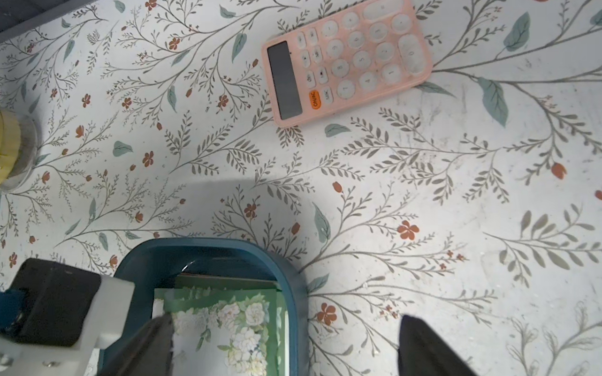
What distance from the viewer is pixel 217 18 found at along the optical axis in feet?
1.127

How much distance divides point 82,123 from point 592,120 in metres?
0.518

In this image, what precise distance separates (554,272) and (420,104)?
0.466 ft

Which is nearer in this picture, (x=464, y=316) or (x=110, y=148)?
(x=464, y=316)

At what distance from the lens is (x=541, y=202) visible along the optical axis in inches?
9.06

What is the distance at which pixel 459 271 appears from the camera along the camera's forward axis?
0.794ft

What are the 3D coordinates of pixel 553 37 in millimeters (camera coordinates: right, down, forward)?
(191, -107, 237)

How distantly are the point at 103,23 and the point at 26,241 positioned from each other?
0.942 ft

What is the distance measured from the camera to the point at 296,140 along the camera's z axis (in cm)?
29.5

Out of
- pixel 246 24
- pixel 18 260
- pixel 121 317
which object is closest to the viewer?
pixel 121 317

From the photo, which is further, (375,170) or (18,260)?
(18,260)

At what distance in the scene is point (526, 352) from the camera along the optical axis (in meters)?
0.225

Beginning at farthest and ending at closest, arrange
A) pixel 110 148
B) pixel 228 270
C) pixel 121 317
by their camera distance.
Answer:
pixel 110 148
pixel 228 270
pixel 121 317

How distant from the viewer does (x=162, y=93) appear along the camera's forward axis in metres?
0.356

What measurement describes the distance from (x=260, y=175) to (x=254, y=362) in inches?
5.79

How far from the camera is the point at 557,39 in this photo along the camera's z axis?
236 mm

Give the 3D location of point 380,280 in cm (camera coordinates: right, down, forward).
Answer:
(6.2, 6.6, 25.9)

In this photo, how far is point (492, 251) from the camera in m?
0.237

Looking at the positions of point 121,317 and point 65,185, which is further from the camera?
point 65,185

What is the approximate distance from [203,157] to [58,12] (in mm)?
367

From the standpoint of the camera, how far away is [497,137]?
9.55 inches

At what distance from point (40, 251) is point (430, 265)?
0.445m

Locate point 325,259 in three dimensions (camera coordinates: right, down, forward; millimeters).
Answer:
(20, 55, 274)
